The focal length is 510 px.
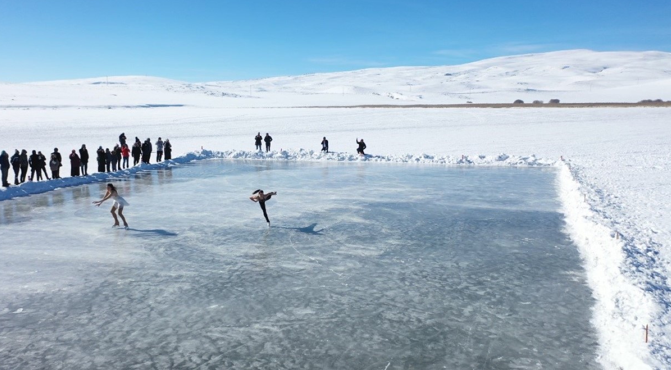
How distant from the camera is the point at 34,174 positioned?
20.1 meters

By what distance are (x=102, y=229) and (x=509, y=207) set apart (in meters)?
10.3

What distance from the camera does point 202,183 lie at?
60.7 feet

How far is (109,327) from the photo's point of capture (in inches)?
253

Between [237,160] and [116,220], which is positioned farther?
[237,160]

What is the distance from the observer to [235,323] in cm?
657

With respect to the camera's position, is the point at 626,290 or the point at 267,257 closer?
the point at 626,290

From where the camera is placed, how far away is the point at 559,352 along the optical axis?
5747 mm

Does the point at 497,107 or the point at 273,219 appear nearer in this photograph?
the point at 273,219

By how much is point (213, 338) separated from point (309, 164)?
18.8 meters

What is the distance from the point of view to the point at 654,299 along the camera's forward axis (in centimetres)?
673

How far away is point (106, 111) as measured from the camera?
2331 inches

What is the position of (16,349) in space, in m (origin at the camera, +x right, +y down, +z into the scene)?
(-3.68, 1.90, 5.86)

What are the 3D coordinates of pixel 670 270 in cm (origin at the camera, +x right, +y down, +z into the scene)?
(532, 136, 816)

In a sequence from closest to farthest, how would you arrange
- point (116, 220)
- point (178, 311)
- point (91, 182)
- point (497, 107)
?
point (178, 311) → point (116, 220) → point (91, 182) → point (497, 107)

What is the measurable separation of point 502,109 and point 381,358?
170ft

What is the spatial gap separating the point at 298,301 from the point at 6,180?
13915 mm

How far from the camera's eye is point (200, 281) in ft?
26.6

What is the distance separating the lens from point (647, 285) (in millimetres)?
7251

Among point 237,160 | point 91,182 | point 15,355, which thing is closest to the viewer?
point 15,355

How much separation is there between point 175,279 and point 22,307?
2.10 metres

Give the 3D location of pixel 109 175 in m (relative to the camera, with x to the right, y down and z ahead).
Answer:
(-8.84, -0.37, 19.89)

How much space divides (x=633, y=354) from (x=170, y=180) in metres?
16.9
